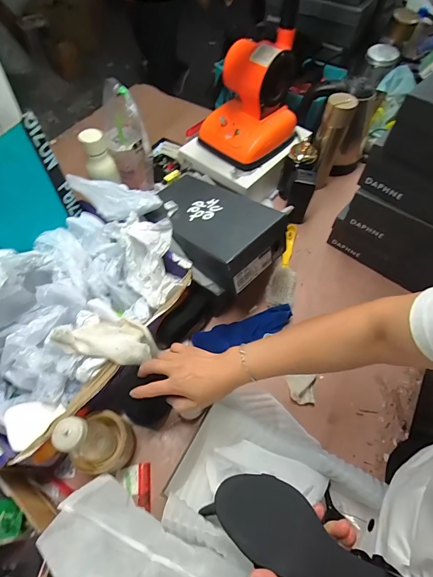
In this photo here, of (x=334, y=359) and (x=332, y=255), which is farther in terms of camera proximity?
(x=332, y=255)

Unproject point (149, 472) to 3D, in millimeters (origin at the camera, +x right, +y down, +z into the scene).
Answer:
(-115, 314, 546)

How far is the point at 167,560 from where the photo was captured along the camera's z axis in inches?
14.98

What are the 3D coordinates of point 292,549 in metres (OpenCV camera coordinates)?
(0.072, 0.248, 0.304)

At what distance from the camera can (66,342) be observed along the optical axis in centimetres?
49.5

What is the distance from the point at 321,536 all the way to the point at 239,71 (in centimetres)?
78.2

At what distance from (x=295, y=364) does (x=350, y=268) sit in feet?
1.451

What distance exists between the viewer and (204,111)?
1.097 metres

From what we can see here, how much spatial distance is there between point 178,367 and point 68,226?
36.7cm

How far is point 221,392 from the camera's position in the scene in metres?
0.452

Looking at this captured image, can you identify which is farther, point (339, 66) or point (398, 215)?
point (339, 66)

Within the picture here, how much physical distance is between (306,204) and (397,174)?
23.9 cm

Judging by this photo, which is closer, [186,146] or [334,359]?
[334,359]

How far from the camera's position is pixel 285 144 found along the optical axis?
0.847 metres

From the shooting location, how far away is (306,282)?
2.441 feet

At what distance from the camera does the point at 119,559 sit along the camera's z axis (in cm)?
37.5

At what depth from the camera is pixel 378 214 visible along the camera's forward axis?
0.642 meters

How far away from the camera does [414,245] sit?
0.661 m

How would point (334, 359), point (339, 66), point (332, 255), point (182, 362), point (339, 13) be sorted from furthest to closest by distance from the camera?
point (339, 66) > point (339, 13) > point (332, 255) > point (182, 362) > point (334, 359)

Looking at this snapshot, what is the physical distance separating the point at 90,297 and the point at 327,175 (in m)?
0.776

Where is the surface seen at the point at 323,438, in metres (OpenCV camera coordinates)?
(0.195, 0.273, 0.582)

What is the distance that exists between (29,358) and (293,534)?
1.398 feet

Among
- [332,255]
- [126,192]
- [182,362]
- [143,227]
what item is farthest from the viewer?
[332,255]
